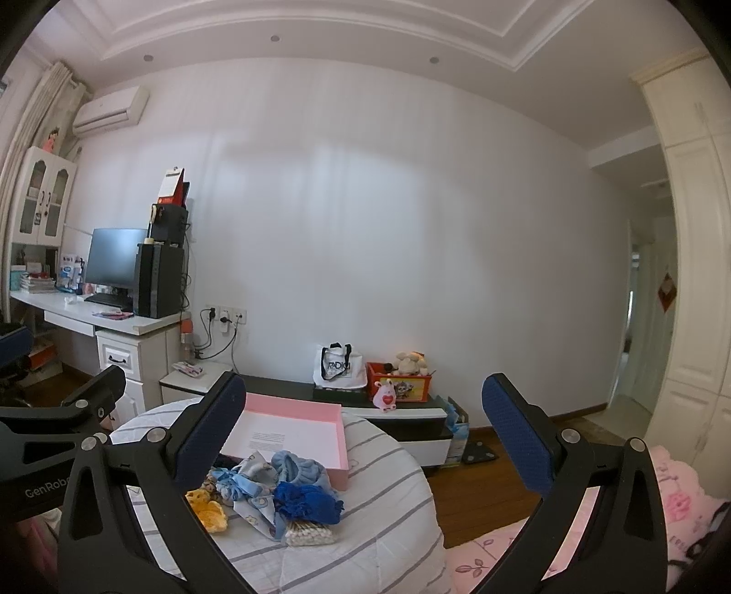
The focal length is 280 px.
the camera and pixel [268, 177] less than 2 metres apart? yes
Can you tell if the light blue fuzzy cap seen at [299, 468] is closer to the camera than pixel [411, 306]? yes
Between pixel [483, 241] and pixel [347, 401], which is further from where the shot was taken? Between pixel [347, 401] and pixel [483, 241], the one lying at greater depth is pixel [483, 241].
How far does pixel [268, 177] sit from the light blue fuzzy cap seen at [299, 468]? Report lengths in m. Measured point to point, the light blue fuzzy cap seen at [299, 468] and pixel [268, 177] are 1.57 metres apart.
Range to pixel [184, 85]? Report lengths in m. In this image, the depth of pixel [184, 85] is roughly 1.36 metres.
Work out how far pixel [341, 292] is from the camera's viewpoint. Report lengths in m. Relative to the camera, pixel [341, 292] sits at a depth of 1.60 metres.
